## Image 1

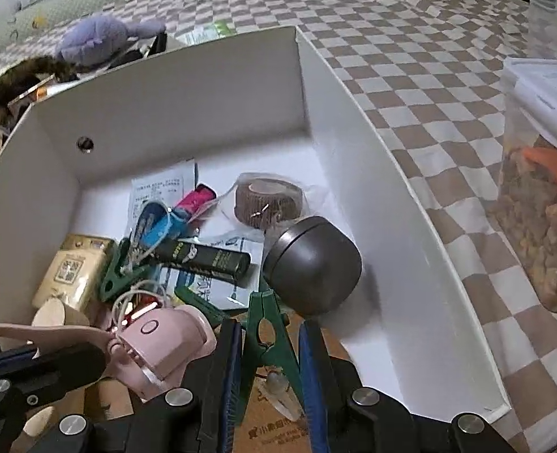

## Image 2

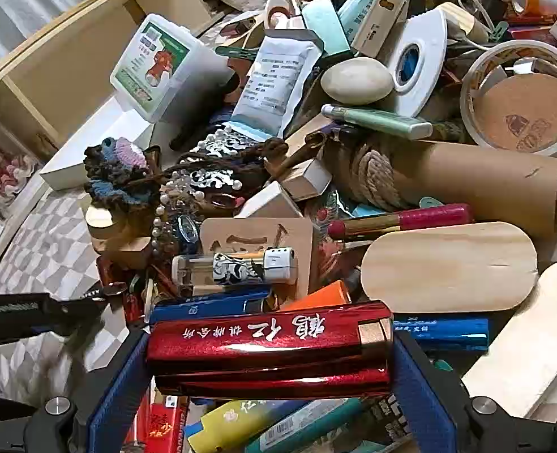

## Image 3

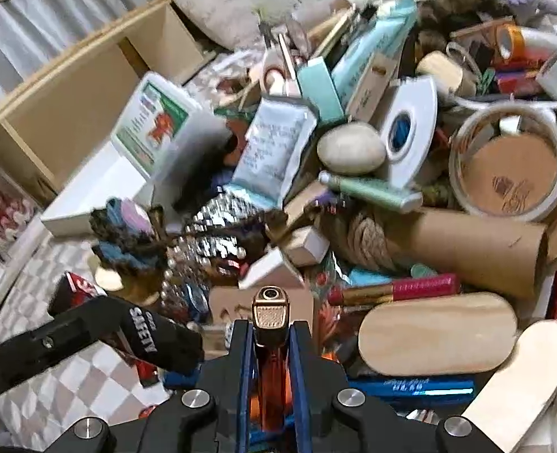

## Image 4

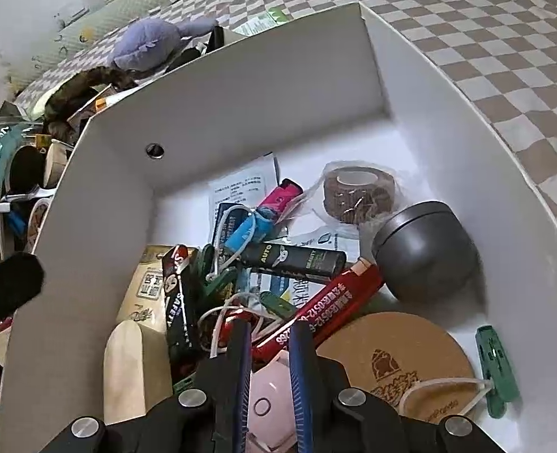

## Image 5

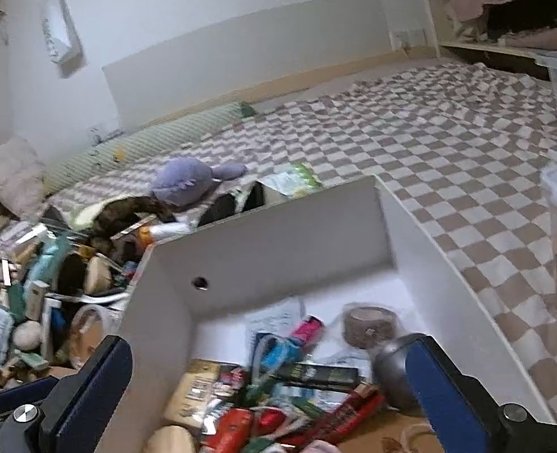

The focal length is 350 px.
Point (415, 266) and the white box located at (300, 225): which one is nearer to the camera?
Point (415, 266)

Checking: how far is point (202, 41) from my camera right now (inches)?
About 46.9 in

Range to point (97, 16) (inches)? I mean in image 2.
About 34.0 in

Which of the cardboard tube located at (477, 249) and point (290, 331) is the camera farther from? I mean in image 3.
The cardboard tube located at (477, 249)

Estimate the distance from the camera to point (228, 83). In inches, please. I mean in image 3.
About 14.7 in

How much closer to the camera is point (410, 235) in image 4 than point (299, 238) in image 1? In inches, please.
1.1 in

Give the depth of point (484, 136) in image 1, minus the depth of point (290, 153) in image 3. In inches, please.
2.3 in

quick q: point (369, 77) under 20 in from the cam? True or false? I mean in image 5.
False

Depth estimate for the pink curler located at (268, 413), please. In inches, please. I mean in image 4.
About 5.6 in

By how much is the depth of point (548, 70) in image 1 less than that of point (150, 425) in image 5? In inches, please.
2.7 in

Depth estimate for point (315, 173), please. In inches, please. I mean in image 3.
About 10.7 in

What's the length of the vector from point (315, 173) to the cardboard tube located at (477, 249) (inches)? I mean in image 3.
About 5.6 in

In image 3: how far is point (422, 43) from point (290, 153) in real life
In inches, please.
About 9.1 in

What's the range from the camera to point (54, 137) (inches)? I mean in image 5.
About 49.7 in

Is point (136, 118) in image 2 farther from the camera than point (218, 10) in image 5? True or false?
False

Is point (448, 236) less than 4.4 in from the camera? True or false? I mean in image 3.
False

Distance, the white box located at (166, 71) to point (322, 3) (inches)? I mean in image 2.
About 5.9 in

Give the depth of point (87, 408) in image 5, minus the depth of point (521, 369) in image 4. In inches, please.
-2.1 in

